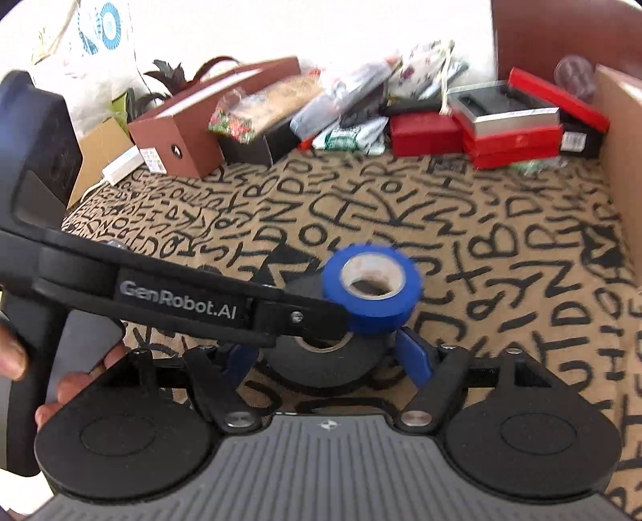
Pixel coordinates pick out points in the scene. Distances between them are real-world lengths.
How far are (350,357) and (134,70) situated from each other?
43.61 inches

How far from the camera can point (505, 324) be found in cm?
16.3

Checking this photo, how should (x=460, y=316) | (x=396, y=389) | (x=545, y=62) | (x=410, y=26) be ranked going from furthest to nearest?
1. (x=410, y=26)
2. (x=545, y=62)
3. (x=460, y=316)
4. (x=396, y=389)

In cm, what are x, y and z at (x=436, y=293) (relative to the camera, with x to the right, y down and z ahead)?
(7.2, 2.3, 19.4)

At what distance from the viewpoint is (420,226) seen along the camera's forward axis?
0.790 ft

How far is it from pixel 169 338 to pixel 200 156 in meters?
0.28

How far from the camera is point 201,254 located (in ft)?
0.88

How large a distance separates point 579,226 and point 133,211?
56.3cm

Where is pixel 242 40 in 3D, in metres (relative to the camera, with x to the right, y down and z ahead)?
(-0.189, -0.478, 0.505)

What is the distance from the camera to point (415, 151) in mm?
318

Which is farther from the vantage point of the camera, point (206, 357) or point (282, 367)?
point (282, 367)

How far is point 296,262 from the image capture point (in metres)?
0.24

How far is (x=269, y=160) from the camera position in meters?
0.37

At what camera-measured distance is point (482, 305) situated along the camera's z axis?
0.584 feet

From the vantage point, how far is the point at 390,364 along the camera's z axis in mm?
166

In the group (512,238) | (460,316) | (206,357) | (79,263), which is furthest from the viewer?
(512,238)

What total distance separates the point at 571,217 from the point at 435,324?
0.18 metres

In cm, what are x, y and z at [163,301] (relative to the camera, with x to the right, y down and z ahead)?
(-4.8, 1.2, 7.7)

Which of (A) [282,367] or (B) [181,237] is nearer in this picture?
(A) [282,367]

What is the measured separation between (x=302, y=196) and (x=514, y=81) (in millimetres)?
285

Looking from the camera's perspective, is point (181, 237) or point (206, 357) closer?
point (206, 357)

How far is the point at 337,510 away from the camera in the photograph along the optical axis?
0.03 metres

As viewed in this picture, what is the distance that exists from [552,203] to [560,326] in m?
0.14
